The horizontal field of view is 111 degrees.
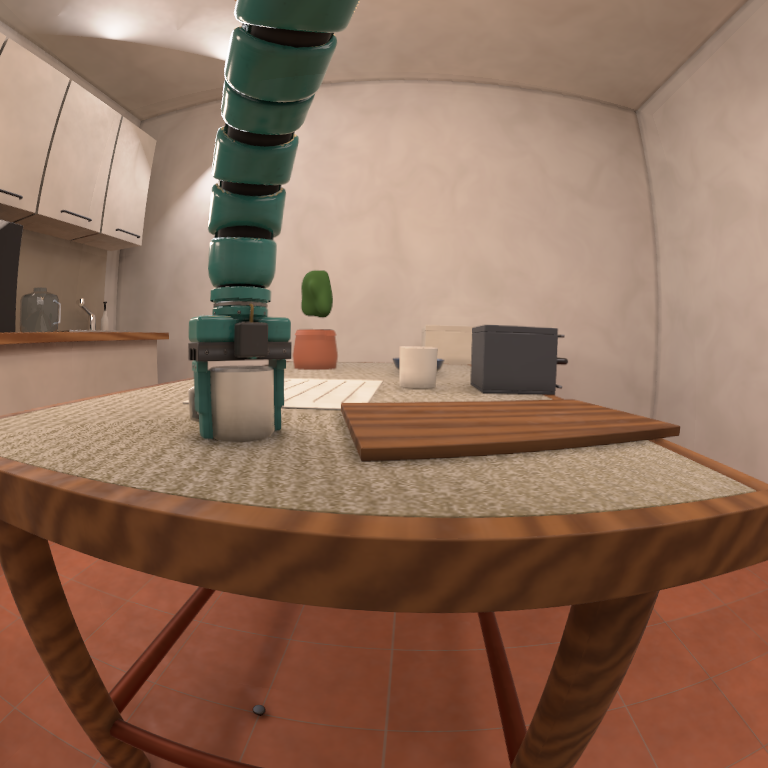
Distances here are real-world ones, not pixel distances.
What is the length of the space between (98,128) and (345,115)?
1.872 meters

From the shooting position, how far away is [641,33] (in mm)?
1498

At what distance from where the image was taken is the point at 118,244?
95.30 inches

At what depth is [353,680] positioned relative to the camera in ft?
2.735

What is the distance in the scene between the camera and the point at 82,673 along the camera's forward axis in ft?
1.256

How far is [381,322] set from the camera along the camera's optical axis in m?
2.806

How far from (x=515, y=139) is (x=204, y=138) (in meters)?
2.585

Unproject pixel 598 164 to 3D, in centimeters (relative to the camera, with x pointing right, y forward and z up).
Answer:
(173.6, 255.2, 177.7)

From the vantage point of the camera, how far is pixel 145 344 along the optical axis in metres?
2.452

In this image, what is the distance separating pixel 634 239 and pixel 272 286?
2878mm

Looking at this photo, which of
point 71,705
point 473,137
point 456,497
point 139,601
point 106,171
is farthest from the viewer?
point 473,137

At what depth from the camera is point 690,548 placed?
199 mm

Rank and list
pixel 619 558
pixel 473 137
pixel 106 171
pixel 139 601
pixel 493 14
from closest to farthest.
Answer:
pixel 619 558 → pixel 139 601 → pixel 493 14 → pixel 106 171 → pixel 473 137

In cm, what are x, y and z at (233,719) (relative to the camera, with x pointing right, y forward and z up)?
(-35.3, 65.0, -78.7)

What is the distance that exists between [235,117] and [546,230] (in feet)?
9.415

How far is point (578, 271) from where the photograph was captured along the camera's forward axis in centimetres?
266.7

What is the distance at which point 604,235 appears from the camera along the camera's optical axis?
8.591ft

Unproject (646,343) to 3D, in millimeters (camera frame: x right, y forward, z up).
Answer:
(2091, 2682, 323)

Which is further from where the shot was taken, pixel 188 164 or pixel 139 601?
pixel 188 164

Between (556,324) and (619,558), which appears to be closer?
(619,558)

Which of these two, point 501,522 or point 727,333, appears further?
point 727,333

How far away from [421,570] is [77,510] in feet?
0.828

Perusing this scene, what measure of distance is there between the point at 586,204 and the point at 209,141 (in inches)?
123.69
